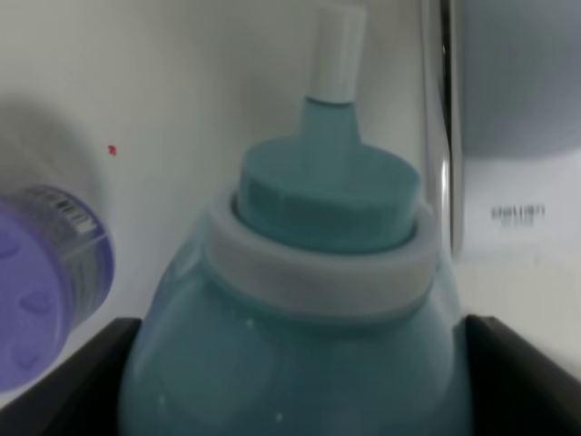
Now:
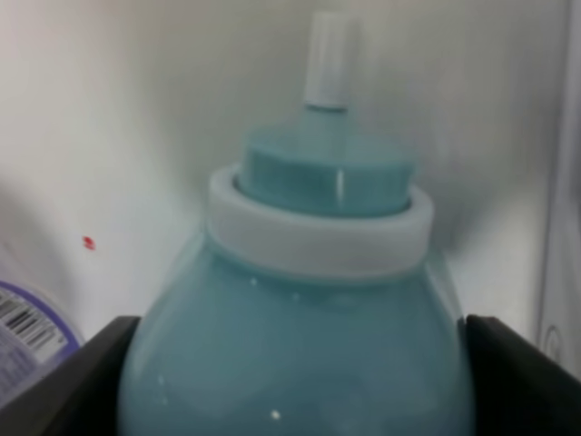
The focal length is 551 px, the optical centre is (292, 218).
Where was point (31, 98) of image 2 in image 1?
[70, 43]
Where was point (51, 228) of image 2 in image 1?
[83, 140]
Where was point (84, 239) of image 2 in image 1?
[109, 147]
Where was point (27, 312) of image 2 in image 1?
[67, 201]
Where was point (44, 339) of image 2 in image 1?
[82, 219]
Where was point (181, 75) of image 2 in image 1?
[176, 19]
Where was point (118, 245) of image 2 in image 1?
[133, 149]
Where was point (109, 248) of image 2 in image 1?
[127, 152]
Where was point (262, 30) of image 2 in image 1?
out of view
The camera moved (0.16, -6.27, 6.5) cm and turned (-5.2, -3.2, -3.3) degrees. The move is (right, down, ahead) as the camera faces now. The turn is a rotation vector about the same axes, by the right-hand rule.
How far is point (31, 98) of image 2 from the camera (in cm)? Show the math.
In image 1: (70, 43)
Lens distortion: small
Without the rotation = (70, 43) rotated by (5.2, 3.2, 3.3) degrees = (110, -22)
Parallax in y = -22 − 98 = -120 px
Pixels from centre = -22 − 218 = -240 px
Depth = (focal length × move down − pixels from centre × move ahead) ÷ parallax = (551 × (-6.27) − (-240) × 6.5) ÷ (-120) = (-3454.77 − (-1560)) ÷ (-120) = -1894.77 ÷ (-120) = 15.8 cm
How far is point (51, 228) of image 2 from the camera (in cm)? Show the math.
In image 1: (83, 140)
Lens distortion: small
Without the rotation = (83, 140) rotated by (5.2, 3.2, 3.3) degrees = (120, 79)
Parallax in y = 79 − 228 = -149 px
Pixels from centre = 79 − 218 = -139 px
Depth = (focal length × move down − pixels from centre × move ahead) ÷ parallax = (551 × (-6.27) − (-139) × 6.5) ÷ (-149) = (-3454.77 − (-903.5)) ÷ (-149) = -2551.27 ÷ (-149) = 17.1 cm
